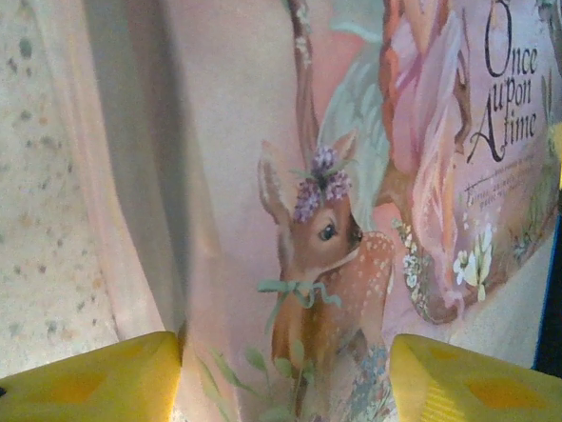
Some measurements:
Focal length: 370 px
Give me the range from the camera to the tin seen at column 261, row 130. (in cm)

6.9 centimeters

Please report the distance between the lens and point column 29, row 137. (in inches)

4.5 inches

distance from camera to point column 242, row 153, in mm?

67 millimeters

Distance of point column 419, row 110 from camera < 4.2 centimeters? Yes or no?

no

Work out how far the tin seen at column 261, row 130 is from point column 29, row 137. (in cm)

8.8 centimeters

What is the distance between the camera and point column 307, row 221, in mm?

79 millimeters

